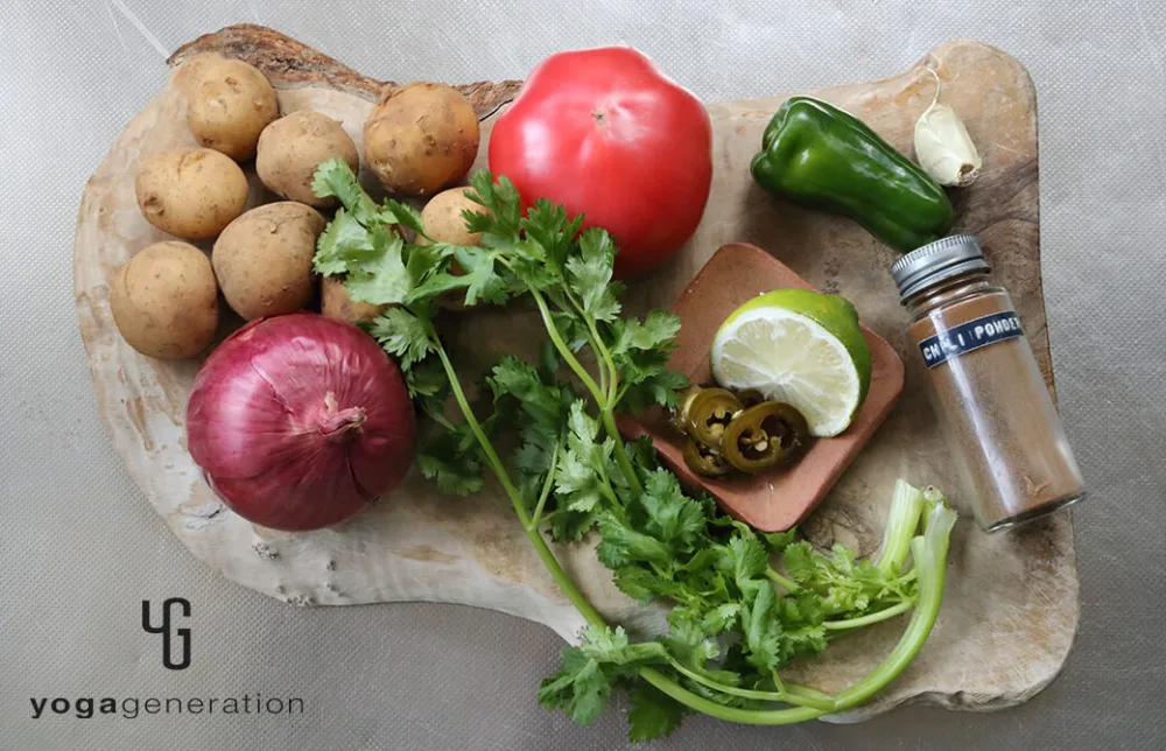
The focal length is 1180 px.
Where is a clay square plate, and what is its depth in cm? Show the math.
Position in the image: (692, 362)
Opposite edges: (710, 259), (806, 516)
Apparent size = √((806 - 710)² + (516 - 259)²) = 274 px
True size ≈ 10.1 cm
Distance = focal length · true size / apparent size = 1180 · 10.1 / 274 = 43.5 cm
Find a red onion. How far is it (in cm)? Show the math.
Position in the image: (301, 422)
Opposite edges: (187, 411), (415, 432)
Apparent size = √((415 - 187)² + (432 - 411)²) = 229 px
True size ≈ 7.7 cm
Distance = focal length · true size / apparent size = 1180 · 7.7 / 229 = 39.7 cm
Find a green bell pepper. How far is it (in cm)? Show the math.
Position in the image: (849, 174)
Opposite edges: (767, 127), (949, 227)
Apparent size = √((949 - 767)² + (227 - 127)²) = 208 px
True size ≈ 7.7 cm
Distance = focal length · true size / apparent size = 1180 · 7.7 / 208 = 43.7 cm
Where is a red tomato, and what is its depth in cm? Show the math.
Position in the image: (611, 149)
Opposite edges: (527, 82), (700, 222)
Apparent size = √((700 - 527)² + (222 - 82)²) = 223 px
True size ≈ 7.8 cm
Distance = focal length · true size / apparent size = 1180 · 7.8 / 223 = 41.3 cm
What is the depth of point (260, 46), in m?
0.452
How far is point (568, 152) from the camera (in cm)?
41.0
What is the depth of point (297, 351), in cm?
39.2
